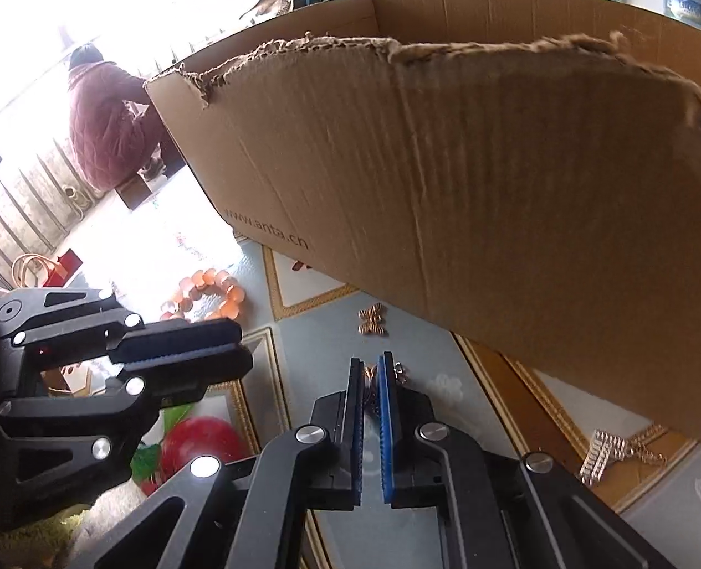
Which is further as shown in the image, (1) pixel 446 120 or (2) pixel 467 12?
(2) pixel 467 12

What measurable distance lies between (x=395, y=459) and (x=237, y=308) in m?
0.131

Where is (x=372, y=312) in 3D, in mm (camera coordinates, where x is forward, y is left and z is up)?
(150, -10, -12)

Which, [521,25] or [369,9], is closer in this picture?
[521,25]

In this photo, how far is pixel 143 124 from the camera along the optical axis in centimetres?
121.2

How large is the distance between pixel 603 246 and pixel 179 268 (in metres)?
0.240

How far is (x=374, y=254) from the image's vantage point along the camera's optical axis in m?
0.122

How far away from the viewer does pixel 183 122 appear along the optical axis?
0.143 m

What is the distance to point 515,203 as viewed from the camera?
6.4 cm

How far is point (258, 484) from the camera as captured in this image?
61 millimetres

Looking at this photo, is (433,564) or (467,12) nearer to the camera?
(433,564)

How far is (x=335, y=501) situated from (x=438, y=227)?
0.073m

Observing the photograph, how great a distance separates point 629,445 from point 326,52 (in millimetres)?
158

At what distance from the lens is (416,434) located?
0.077m

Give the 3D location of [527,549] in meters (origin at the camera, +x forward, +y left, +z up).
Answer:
(0.047, -0.035, -0.055)

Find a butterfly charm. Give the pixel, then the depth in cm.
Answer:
[372,320], 14.8 cm

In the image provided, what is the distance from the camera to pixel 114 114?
1078 millimetres

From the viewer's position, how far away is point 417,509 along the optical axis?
0.098 metres
